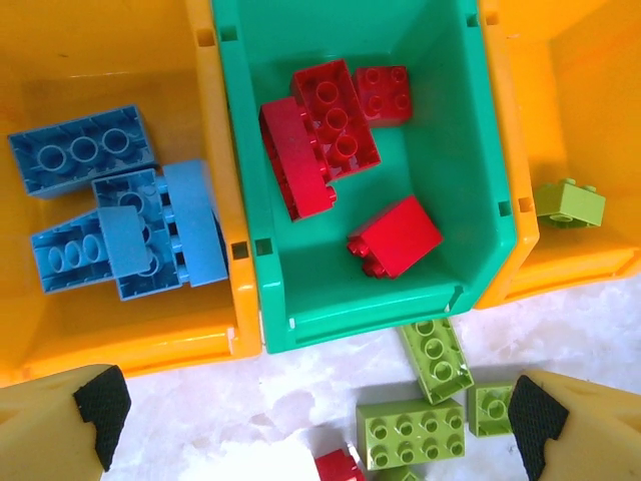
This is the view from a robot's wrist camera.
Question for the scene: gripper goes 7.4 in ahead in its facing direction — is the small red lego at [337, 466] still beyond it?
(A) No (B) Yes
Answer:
A
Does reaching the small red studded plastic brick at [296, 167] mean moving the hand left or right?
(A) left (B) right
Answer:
A
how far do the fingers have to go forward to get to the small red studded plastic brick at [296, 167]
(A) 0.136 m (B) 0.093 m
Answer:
A
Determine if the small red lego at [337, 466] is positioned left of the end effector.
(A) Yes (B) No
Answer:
B
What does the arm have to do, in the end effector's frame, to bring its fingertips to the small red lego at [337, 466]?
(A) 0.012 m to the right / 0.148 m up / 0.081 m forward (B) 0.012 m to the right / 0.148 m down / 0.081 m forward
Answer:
B
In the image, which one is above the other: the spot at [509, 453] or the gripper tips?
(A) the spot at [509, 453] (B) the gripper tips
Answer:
B
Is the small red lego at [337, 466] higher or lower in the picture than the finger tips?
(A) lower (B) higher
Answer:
A
